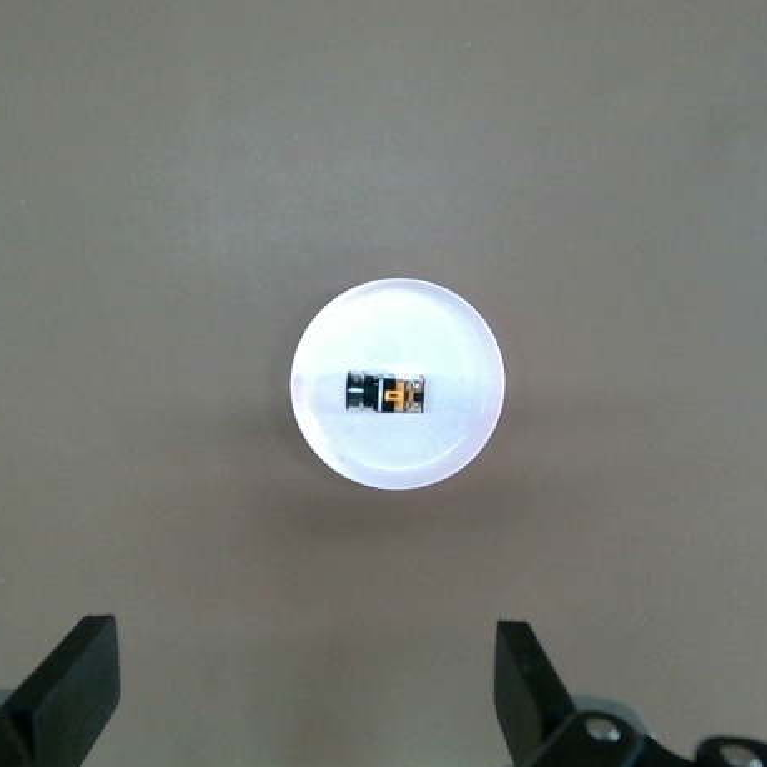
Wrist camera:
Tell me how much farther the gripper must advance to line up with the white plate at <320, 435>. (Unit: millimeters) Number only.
412

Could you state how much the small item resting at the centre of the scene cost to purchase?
The photo does not show its price, so I cannot tell.

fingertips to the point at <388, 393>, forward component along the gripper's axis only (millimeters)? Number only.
405

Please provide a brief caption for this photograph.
Small black and orange component on a white plate

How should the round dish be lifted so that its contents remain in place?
Keep it level and lift slowly.

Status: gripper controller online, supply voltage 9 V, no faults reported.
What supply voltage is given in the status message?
9 V

